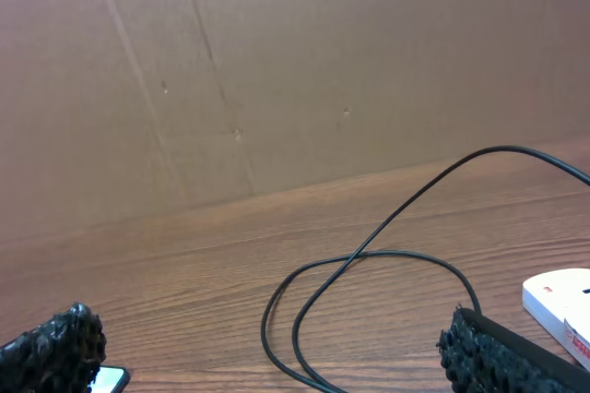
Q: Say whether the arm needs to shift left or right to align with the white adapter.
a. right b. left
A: a.
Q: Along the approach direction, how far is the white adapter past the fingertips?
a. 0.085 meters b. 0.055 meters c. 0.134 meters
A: c.
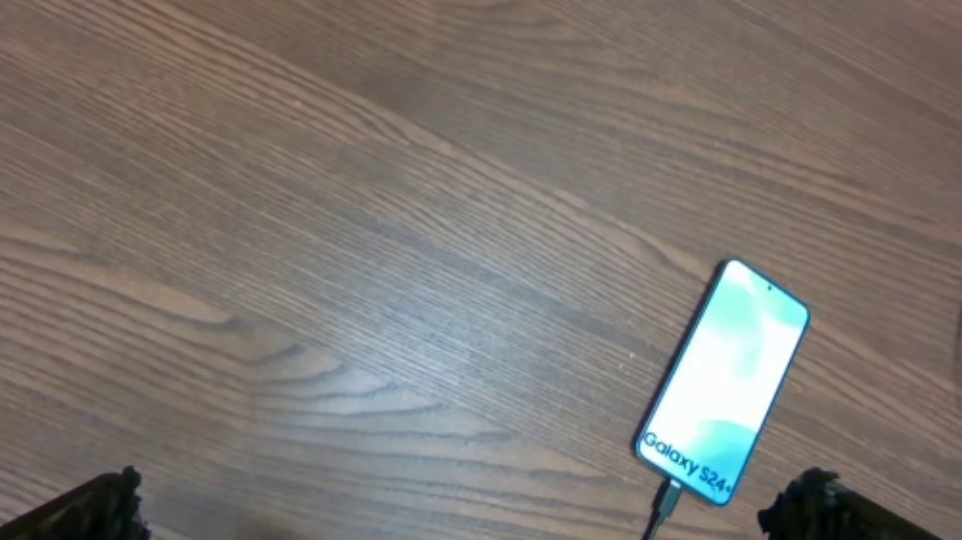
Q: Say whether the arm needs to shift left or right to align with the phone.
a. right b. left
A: a.
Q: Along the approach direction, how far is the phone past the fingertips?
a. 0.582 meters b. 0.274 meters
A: b.
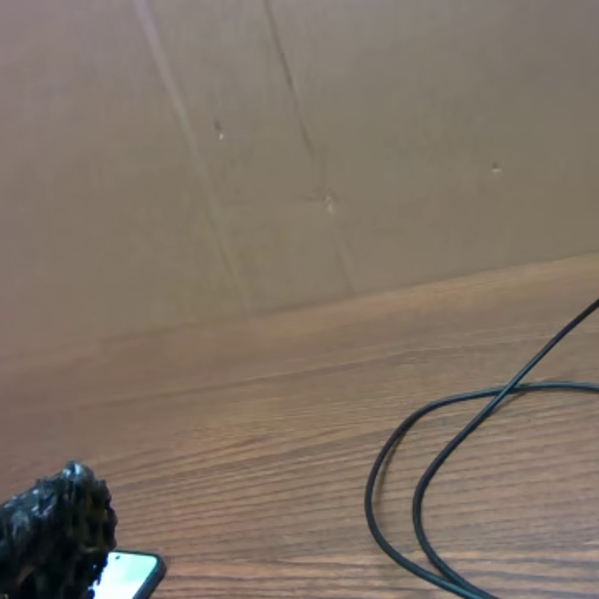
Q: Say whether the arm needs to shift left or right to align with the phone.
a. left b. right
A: a.
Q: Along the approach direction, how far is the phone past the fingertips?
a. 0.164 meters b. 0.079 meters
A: a.
